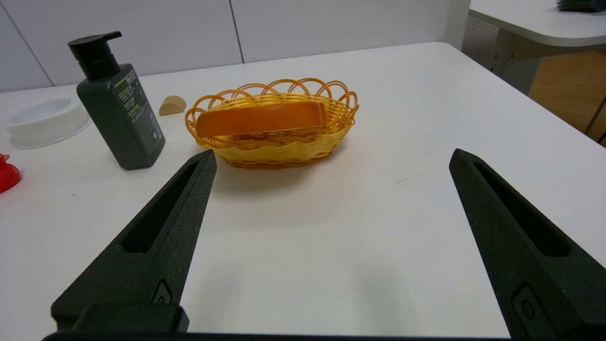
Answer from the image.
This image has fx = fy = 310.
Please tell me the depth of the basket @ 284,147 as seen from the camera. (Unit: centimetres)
That's 28.3 centimetres.
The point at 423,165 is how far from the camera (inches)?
That's 11.8 inches.
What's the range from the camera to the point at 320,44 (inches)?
The point at 320,44 sits about 23.8 inches away.
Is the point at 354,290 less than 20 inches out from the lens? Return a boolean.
True
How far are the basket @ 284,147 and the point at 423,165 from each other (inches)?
Straight line: 5.4 inches.
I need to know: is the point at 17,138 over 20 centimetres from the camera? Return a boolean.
True
